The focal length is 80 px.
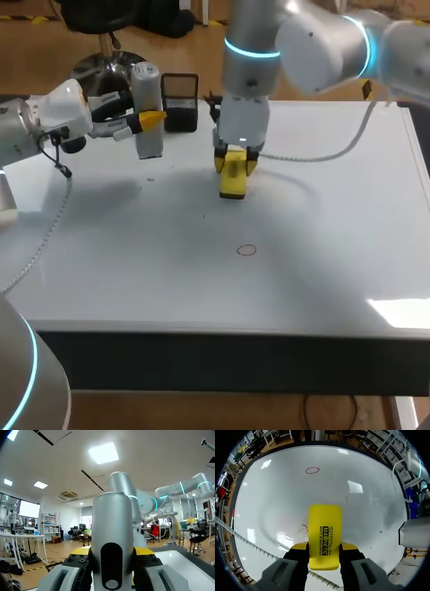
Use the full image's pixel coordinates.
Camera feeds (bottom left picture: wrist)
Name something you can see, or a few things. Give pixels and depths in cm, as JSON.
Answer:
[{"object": "inspection probe", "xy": [112, 543], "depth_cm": 7.7}]

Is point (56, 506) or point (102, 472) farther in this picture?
point (56, 506)

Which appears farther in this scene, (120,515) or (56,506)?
(56,506)

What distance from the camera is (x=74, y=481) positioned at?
2.901m

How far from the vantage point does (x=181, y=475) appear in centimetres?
205.4

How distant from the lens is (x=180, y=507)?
378.2 cm

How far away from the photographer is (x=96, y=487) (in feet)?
11.370

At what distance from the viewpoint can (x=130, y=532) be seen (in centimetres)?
8.7

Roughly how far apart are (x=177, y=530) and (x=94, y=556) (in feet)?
8.441

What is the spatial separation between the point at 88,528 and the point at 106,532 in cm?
568.8

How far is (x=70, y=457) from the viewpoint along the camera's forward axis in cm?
167.7

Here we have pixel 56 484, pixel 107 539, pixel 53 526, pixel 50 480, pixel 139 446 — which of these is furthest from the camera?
pixel 53 526

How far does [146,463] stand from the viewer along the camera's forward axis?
1949 millimetres

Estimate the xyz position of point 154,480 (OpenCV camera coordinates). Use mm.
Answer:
(1828, -1215, 2764)

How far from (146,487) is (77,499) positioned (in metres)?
3.779

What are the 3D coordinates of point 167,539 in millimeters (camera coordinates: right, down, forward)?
(3103, 1541, 3348)

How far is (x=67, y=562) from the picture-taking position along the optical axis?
0.206 feet

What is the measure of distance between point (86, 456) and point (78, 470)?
64.2 cm
